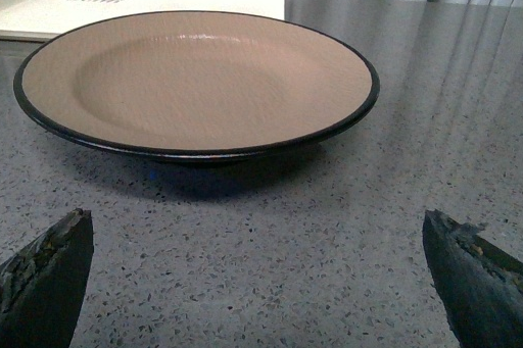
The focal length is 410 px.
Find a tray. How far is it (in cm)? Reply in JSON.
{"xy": [94, 3], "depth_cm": 60.0}
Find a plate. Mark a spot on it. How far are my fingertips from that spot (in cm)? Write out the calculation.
Where the fingertips would meet: pixel (248, 221), depth ~ 10.0 cm
Plate: pixel (196, 80), depth ~ 30.5 cm
Forward = object depth - fingertip depth = 30.5 - 10.0 = 20.5 cm
Right of the fingertips ~ -2.2 cm
Down from the fingertips ~ -6.0 cm
Total distance = sqrt(forward**2 + right**2 + down**2) = sqrt(20.5**2 + (-2.2)**2 + (-6.0)**2) = 21.5 cm
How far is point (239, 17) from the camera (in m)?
0.342
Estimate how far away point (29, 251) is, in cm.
7.9
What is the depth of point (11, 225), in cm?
20.1
